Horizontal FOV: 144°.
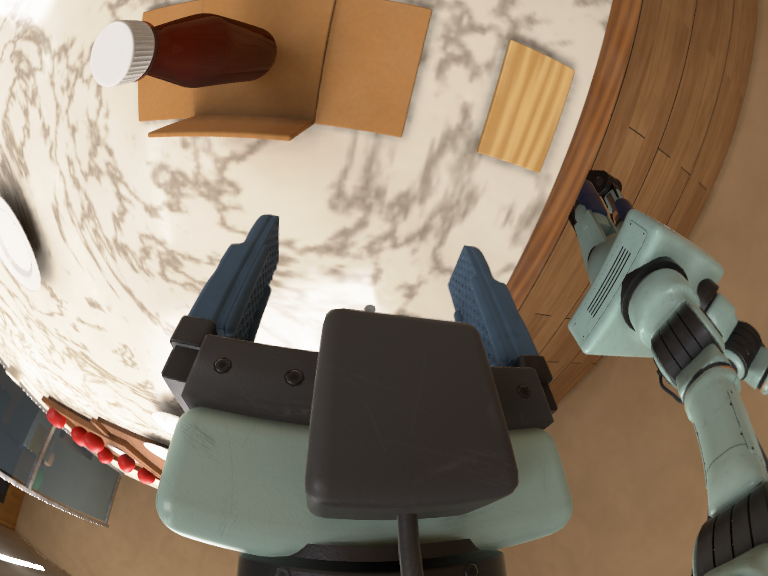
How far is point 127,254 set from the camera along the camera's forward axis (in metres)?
0.37

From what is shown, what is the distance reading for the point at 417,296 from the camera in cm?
41.9

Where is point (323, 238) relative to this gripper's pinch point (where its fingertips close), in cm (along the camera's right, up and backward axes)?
(-6.6, 4.1, -20.5)

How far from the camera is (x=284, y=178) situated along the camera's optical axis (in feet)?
1.02

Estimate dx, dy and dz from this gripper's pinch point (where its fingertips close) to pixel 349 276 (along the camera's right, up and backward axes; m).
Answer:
(-0.038, -0.004, -0.241)

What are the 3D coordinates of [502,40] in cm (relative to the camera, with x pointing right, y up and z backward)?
(11.7, 24.4, -21.4)

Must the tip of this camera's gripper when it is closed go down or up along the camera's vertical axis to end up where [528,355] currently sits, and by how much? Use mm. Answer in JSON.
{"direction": "down", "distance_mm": 43}

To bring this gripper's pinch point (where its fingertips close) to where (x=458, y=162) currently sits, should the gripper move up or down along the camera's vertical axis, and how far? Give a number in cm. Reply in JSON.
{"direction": "up", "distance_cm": 11.6}

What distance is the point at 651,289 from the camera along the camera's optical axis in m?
0.36

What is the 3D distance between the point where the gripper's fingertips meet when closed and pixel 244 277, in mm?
71

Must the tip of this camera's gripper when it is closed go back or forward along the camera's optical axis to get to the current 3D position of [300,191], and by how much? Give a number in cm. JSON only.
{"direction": "forward", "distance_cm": 16.6}

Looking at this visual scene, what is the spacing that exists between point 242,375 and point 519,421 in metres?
0.07

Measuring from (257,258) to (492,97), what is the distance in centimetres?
28.0

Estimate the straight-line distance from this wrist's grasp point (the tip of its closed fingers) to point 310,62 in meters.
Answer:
0.22

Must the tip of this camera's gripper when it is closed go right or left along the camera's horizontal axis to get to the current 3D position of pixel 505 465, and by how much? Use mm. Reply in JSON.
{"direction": "right", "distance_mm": 25}

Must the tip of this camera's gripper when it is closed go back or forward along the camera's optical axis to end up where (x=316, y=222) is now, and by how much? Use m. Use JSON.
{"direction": "forward", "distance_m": 0.191}

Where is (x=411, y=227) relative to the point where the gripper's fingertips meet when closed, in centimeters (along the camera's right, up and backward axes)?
(4.0, 5.2, -19.6)

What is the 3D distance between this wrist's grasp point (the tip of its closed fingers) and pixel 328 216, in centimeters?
20.5

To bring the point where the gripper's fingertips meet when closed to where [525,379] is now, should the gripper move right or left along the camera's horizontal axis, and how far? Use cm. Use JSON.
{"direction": "right", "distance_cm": 4.8}

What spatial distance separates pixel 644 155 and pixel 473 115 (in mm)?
1531
